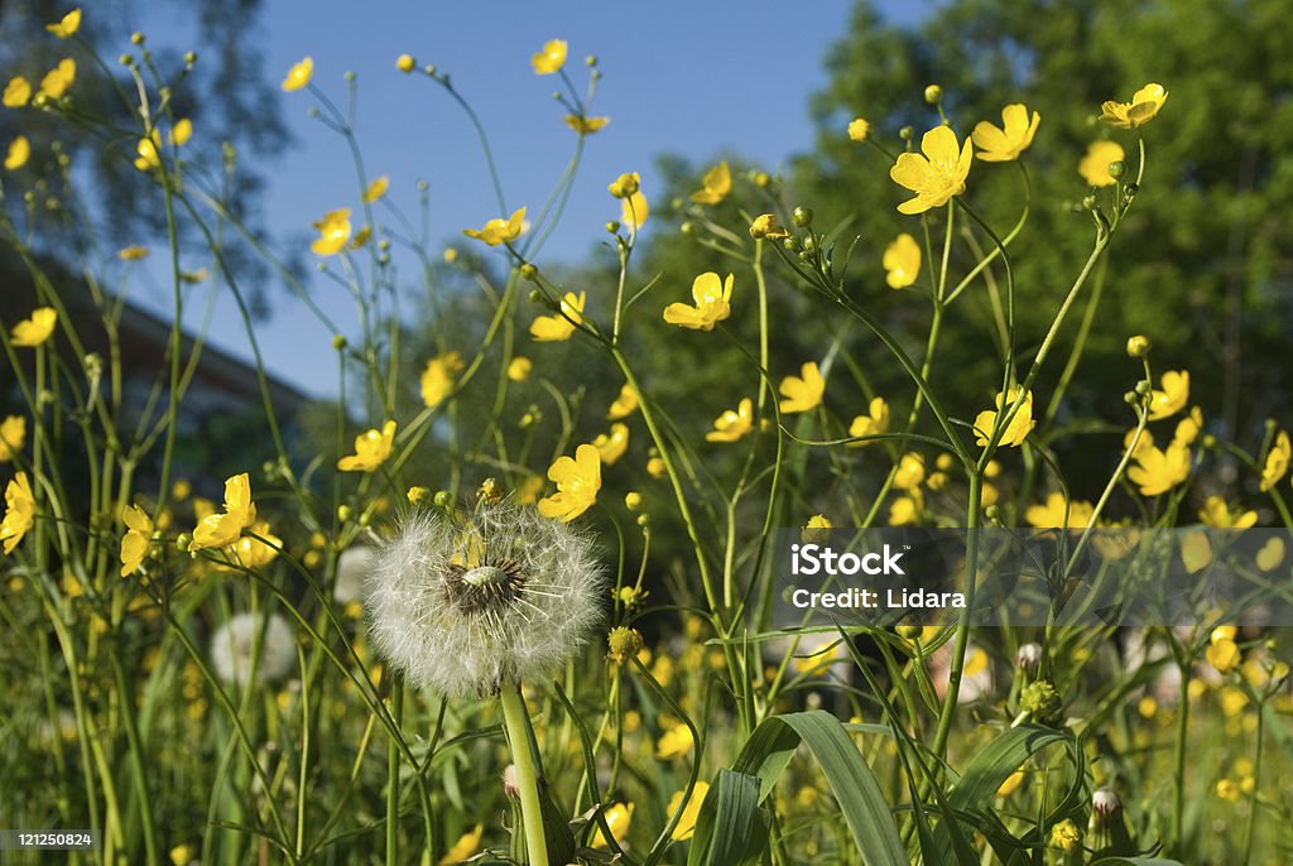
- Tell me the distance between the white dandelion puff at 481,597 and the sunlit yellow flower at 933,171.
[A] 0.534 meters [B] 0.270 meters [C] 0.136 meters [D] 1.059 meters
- C
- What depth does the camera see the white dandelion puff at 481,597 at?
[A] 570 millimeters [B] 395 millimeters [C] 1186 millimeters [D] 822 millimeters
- B
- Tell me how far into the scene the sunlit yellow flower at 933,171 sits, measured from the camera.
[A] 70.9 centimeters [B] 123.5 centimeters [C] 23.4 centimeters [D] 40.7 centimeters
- D
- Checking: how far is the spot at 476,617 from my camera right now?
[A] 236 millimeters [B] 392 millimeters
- B
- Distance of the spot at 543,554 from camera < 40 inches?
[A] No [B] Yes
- B
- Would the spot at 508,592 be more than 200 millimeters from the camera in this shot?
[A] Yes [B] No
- A
